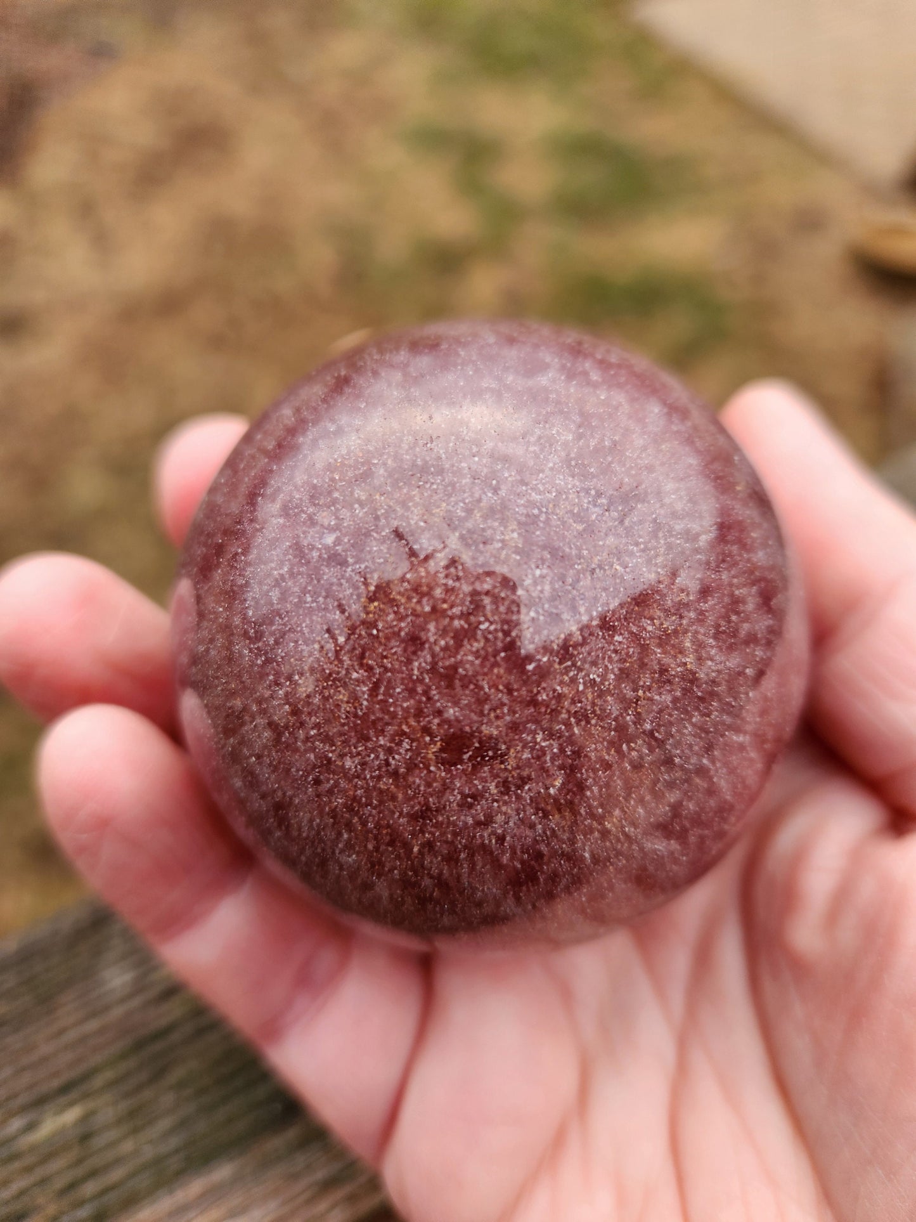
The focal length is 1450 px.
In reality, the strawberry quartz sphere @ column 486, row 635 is 63mm wide.
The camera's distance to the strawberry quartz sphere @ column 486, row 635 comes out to 142mm.
